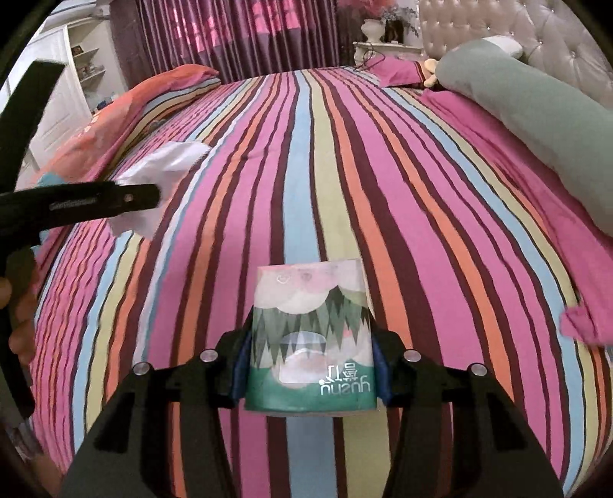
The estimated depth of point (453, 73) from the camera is 0.352 m.
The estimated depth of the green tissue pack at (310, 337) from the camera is 0.102 m.
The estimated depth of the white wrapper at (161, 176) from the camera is 0.148 m.
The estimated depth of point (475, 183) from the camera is 0.265 m.
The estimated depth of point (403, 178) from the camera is 0.280 m.
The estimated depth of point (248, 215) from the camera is 0.264 m.
